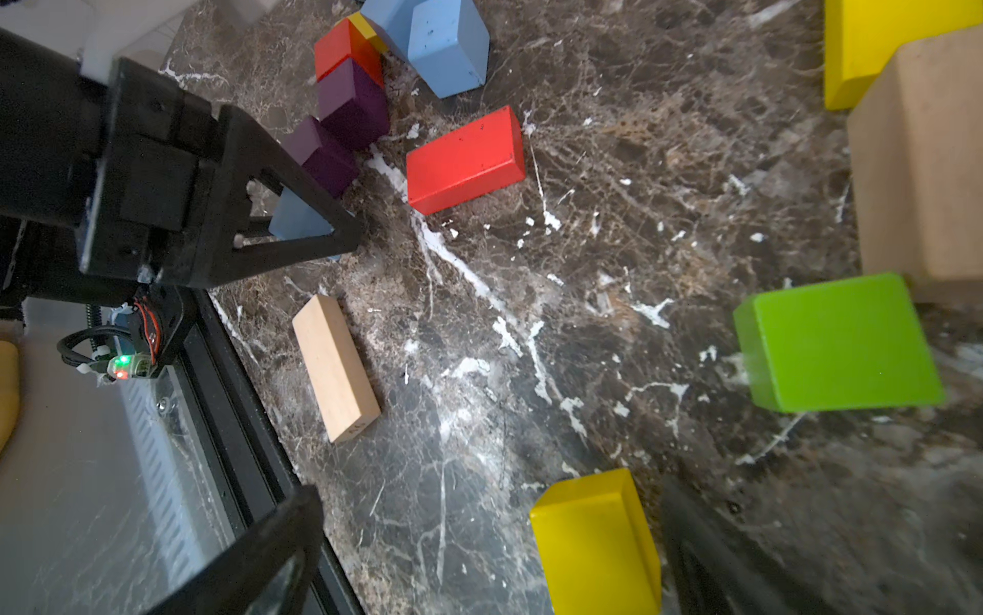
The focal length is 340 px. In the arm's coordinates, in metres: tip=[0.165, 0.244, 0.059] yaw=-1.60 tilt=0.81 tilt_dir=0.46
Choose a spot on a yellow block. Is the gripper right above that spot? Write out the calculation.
Yellow block: pixel (596, 543)
Where the gripper would land: (546, 466)
Offset right in the picture ≈ 0.023 m
Offset up in the picture ≈ -0.013 m
Picture right, in the arm's axes = (cos(yaw), sin(yaw)) = (cos(-1.60), sin(-1.60)) = (-0.029, -1.000)
Picture up, in the arm's axes = (-sin(yaw), cos(yaw)) = (1.000, -0.029)
Move = offset right × picture right + offset up × picture up = 0.023 × (-0.029, -1.000) + (-0.013) × (1.000, -0.029) = (-0.014, -0.023) m
Target = tip + move = (0.165, 0.244) + (-0.014, -0.023) = (0.151, 0.221) m
Distance to move = √((-0.014)² + (-0.023)²) = 0.027 m
Lined up (within 0.02 m)? 0.027 ≥ 0.02, so no
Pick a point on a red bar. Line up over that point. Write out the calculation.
Red bar: pixel (463, 159)
Where the gripper would land: (546, 466)
Offset right in the picture ≈ -0.031 m
Offset up in the picture ≈ 0.129 m
Picture right, in the arm's axes = (cos(yaw), sin(yaw)) = (cos(-1.60), sin(-1.60)) = (-0.029, -1.000)
Picture up, in the arm's axes = (-sin(yaw), cos(yaw)) = (1.000, -0.029)
Move = offset right × picture right + offset up × picture up = -0.031 × (-0.029, -1.000) + 0.129 × (1.000, -0.029) = (0.130, 0.027) m
Target = tip + move = (0.165, 0.244) + (0.130, 0.027) = (0.295, 0.271) m
Distance to move = √(0.130² + 0.027²) = 0.133 m
Lined up before the move (within 0.02 m)? 0.133 ≥ 0.02, so no
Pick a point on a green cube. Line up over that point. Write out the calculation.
Green cube: pixel (835, 341)
Where the gripper would land: (546, 466)
Offset right in the picture ≈ 0.085 m
Offset up in the picture ≈ 0.039 m
Picture right, in the arm's axes = (cos(yaw), sin(yaw)) = (cos(-1.60), sin(-1.60)) = (-0.029, -1.000)
Picture up, in the arm's axes = (-sin(yaw), cos(yaw)) = (1.000, -0.029)
Move = offset right × picture right + offset up × picture up = 0.085 × (-0.029, -1.000) + 0.039 × (1.000, -0.029) = (0.037, -0.086) m
Target = tip + move = (0.165, 0.244) + (0.037, -0.086) = (0.202, 0.158) m
Distance to move = √(0.037² + (-0.086)²) = 0.094 m
Lined up before the move (within 0.02 m)? 0.094 ≥ 0.02, so no
